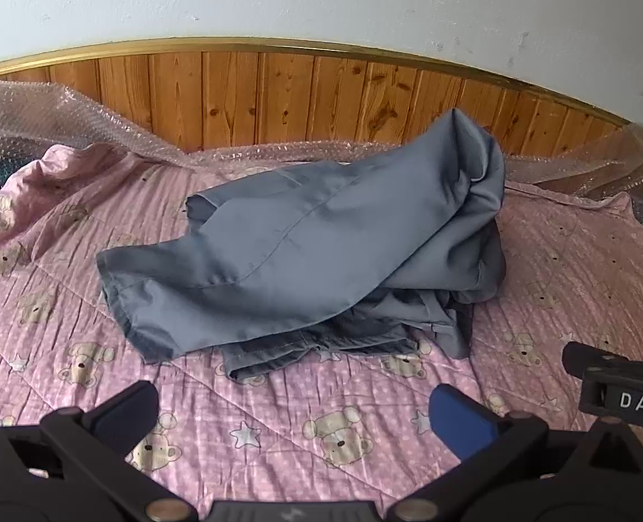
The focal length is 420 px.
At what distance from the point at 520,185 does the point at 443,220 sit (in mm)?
512

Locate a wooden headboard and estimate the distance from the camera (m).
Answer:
(290, 94), 0.659 m

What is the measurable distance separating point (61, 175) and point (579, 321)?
2.651 ft

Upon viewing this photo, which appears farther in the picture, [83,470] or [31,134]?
[31,134]

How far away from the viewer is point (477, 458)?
0.073 m

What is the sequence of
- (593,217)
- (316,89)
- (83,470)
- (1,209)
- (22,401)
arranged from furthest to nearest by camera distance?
(593,217), (316,89), (1,209), (22,401), (83,470)

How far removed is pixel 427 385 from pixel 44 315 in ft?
1.470

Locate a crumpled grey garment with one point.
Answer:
[318,252]

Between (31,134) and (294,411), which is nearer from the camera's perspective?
(294,411)

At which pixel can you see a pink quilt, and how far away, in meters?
(27, 358), 0.368 meters

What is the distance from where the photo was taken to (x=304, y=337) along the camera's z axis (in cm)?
42.1

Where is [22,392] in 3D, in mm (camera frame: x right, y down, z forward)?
(-309, 132, 337)

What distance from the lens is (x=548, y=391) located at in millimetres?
431

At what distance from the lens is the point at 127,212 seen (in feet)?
1.916

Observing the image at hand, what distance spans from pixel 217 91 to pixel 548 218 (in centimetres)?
66.3

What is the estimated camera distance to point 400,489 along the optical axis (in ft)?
1.083

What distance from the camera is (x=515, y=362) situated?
461mm

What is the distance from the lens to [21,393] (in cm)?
33.6

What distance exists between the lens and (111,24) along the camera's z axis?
0.528 m

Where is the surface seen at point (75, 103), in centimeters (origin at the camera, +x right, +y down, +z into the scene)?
(-39.2, -26.5, 55.9)
